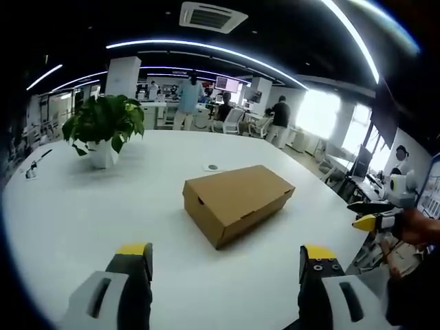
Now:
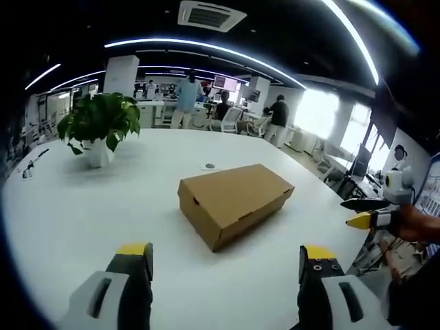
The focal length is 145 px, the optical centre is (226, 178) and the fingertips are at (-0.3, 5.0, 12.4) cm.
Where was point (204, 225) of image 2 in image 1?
[208, 223]
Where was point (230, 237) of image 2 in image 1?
[233, 235]
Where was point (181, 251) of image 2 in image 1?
[185, 250]
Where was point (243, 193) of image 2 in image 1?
[245, 193]
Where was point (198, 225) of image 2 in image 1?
[202, 224]
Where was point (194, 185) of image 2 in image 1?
[198, 186]
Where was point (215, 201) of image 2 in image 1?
[219, 200]
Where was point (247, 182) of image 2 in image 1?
[249, 183]
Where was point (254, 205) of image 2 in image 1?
[255, 205]
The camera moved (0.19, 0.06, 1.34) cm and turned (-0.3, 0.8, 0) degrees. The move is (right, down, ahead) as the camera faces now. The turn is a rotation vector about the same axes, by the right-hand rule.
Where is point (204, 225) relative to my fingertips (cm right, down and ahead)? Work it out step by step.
Same point in image 1: (208, 223)
Lens distortion: small
Corrected for the turn = (208, 223) rotated by (0.3, -0.8, 0) degrees = (206, 222)
Parallax in y = 222 - 225 = -3 px, too small to triangulate
Depth ≈ 27.4 cm
Right of the camera ≈ -4.2 cm
Down from the camera ≈ 9.3 cm
Offset = (right, down, depth) - fingertips = (-4.2, 9.3, 27.4) - (-0.3, 5.0, 12.4) = (-3.9, 4.3, 15.0) cm
Between the fingers? no
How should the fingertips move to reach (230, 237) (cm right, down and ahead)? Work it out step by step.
Same point in image 1: (233, 235)
Lens distortion: small
Corrected for the turn = (233, 235) rotated by (0.3, -0.8, 0) degrees = (231, 234)
Parallax in y = 234 - 237 = -3 px, too small to triangulate
Depth ≈ 29.0 cm
Right of the camera ≈ 1.0 cm
Down from the camera ≈ 12.6 cm
Offset = (right, down, depth) - fingertips = (1.0, 12.6, 29.0) - (-0.3, 5.0, 12.4) = (1.3, 7.6, 16.6) cm
Between the fingers? no
